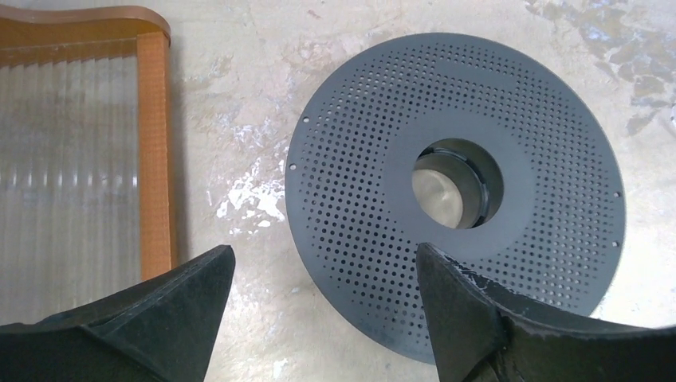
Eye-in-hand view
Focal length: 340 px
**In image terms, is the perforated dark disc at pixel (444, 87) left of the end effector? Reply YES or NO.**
NO

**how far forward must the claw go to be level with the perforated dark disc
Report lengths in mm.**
108

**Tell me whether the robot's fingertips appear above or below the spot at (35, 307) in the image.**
above

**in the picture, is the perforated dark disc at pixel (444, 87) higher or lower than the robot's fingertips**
higher

